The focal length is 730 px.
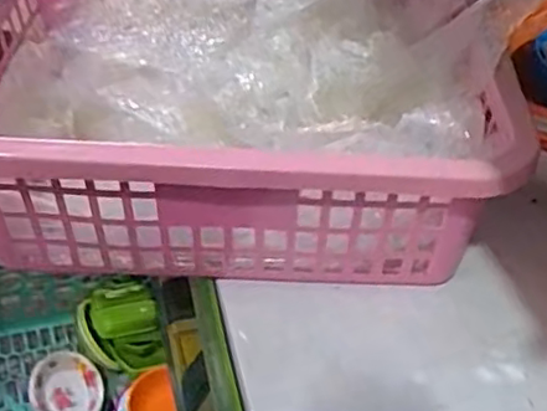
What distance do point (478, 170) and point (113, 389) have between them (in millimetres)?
603

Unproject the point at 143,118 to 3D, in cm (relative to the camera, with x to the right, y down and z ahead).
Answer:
(-10.1, -6.8, 58.4)

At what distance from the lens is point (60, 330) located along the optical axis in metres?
0.952

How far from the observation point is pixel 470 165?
1.489 feet

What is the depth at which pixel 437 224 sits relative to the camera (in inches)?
20.13

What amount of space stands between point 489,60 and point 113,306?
22.15 inches

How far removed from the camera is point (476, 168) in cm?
45.2

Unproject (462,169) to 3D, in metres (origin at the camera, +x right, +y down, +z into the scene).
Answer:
(0.118, -0.023, 0.452)

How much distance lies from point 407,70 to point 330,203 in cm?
16.1

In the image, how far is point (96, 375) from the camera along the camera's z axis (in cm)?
89.1

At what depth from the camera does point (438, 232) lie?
0.519 metres

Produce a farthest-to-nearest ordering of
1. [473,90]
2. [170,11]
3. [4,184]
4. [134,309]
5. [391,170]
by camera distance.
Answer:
[134,309], [170,11], [473,90], [4,184], [391,170]

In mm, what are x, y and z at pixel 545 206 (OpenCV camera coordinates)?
(243, 1, 639)

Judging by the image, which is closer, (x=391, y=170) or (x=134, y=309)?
(x=391, y=170)

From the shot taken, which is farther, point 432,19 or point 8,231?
point 432,19

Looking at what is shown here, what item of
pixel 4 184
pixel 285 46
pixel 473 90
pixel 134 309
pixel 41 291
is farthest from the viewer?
pixel 41 291

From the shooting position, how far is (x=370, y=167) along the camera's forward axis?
45.1 centimetres

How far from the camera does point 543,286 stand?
2.036 feet

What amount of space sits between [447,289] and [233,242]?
17.1 centimetres

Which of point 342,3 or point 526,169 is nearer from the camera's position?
point 526,169

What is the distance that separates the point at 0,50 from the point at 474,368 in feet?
1.386

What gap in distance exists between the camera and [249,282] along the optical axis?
1.845 feet

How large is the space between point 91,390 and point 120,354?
5.1 centimetres
